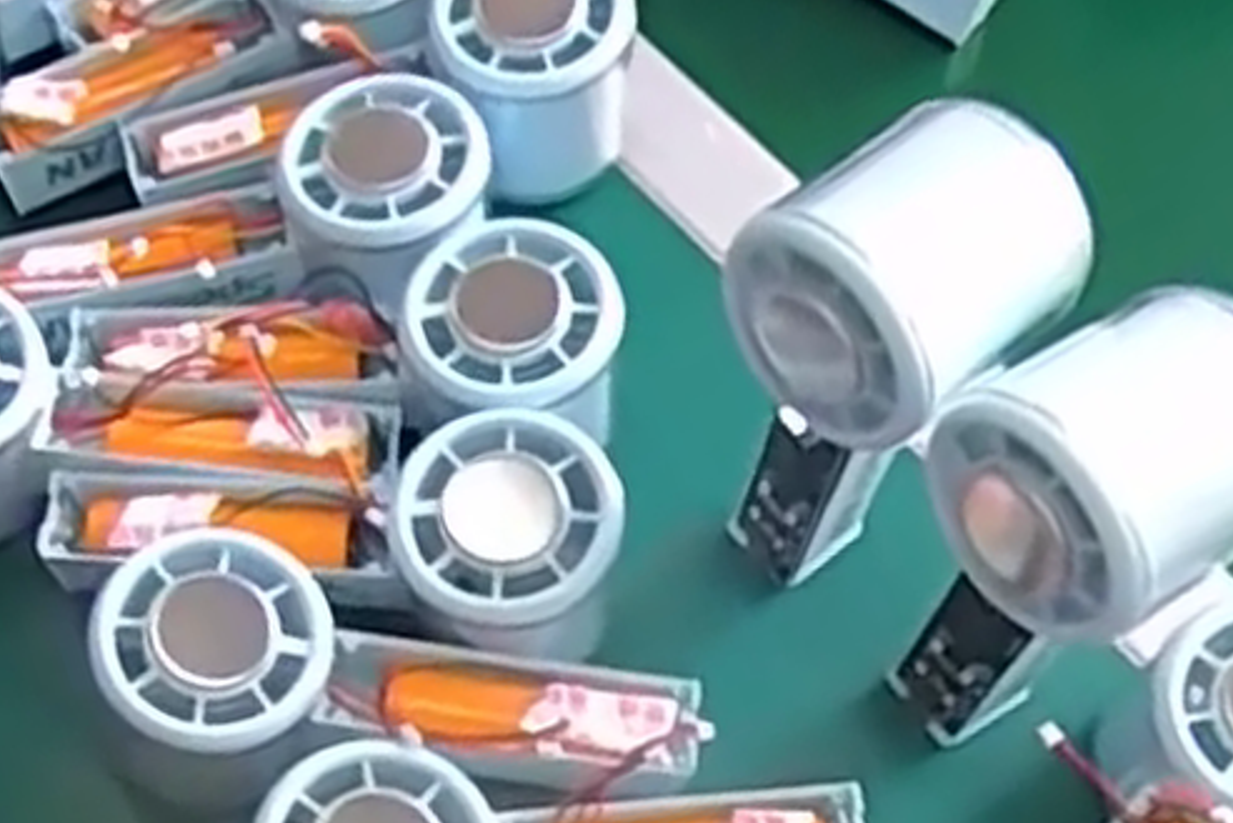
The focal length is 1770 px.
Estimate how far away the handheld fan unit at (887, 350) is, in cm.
43.1
